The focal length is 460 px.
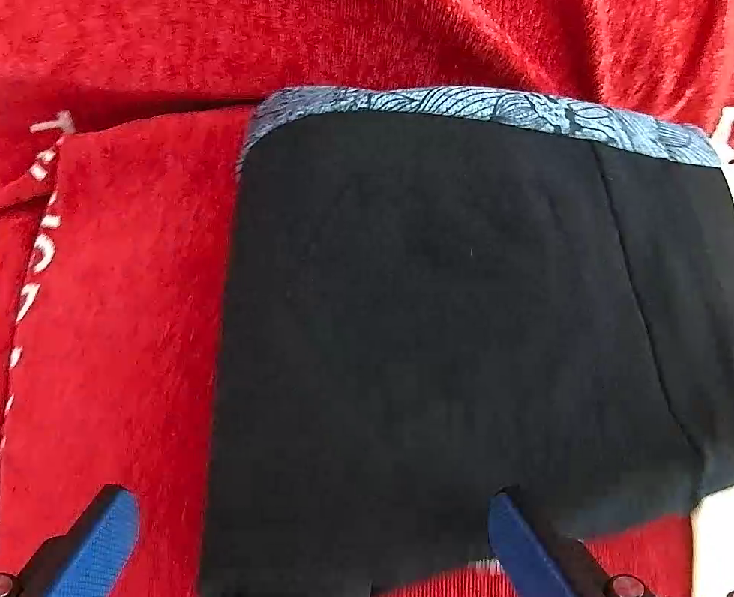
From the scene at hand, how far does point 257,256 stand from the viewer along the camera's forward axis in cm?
15.2

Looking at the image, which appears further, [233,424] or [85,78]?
[85,78]

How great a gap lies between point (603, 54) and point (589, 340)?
19.5 cm

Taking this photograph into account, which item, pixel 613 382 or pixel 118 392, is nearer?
pixel 613 382

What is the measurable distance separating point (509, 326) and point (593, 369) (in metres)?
0.033

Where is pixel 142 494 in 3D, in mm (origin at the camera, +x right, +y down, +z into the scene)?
(-96, 83, 168)

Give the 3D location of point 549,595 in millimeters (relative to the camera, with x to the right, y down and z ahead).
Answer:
(38, 55, 71)

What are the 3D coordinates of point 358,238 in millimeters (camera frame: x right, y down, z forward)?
(-3, -20, 152)

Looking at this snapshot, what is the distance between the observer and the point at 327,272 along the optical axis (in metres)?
0.146

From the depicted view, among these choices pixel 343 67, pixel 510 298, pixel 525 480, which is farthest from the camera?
pixel 343 67

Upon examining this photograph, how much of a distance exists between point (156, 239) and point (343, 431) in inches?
6.72

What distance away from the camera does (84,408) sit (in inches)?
7.47

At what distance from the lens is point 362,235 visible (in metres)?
0.152

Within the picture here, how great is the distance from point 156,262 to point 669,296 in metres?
0.244

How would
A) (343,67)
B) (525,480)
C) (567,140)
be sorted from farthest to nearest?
(343,67) > (567,140) > (525,480)

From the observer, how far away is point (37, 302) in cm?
22.4

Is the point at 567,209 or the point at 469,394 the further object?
the point at 567,209

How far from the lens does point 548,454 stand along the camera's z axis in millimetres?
125

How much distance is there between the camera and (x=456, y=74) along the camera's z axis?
0.246m

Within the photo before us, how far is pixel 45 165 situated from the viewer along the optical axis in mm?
245

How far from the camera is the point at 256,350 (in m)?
0.135

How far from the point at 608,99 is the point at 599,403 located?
0.222 m

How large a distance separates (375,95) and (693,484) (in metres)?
0.190
